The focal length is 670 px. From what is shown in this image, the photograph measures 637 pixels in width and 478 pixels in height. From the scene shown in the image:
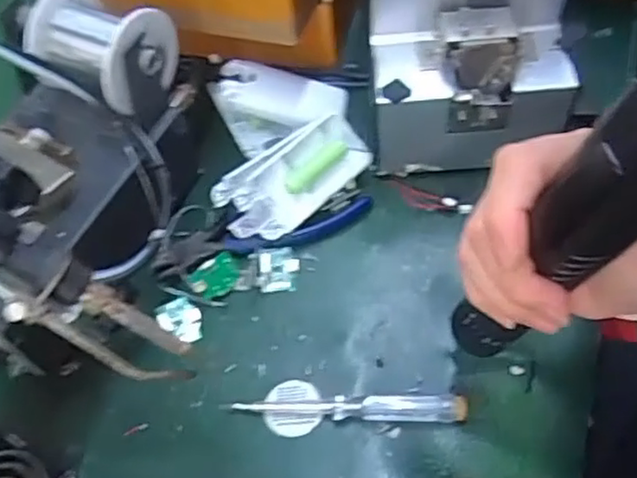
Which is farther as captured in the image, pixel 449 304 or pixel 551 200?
pixel 449 304

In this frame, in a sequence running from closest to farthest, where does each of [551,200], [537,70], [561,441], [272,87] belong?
1. [551,200]
2. [561,441]
3. [537,70]
4. [272,87]

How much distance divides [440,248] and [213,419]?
0.181m

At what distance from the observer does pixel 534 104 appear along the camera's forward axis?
418 mm

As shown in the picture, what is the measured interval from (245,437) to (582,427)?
0.628 feet

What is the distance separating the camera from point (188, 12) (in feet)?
1.486

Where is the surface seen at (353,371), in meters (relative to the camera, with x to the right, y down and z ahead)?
(0.021, 0.080, 0.406)

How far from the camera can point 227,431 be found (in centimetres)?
39.2

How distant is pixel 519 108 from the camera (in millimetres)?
421

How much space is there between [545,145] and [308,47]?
0.946 ft

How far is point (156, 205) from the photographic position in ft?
1.408

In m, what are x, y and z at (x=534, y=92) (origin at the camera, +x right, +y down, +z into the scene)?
(0.133, -0.091, 0.412)

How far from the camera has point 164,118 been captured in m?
0.432

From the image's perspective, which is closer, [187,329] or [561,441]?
[561,441]

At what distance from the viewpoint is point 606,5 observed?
0.556 meters

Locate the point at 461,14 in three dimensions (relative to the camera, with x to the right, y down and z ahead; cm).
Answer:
(8.9, -14.1, 41.8)

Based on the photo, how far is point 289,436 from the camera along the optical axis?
0.388m

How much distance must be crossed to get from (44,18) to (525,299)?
32.4cm

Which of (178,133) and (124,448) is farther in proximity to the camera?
(178,133)

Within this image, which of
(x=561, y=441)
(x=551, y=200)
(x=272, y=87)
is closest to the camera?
(x=551, y=200)

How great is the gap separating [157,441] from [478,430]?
18.6 centimetres

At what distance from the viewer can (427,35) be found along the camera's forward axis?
434 mm

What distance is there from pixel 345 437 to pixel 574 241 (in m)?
0.192
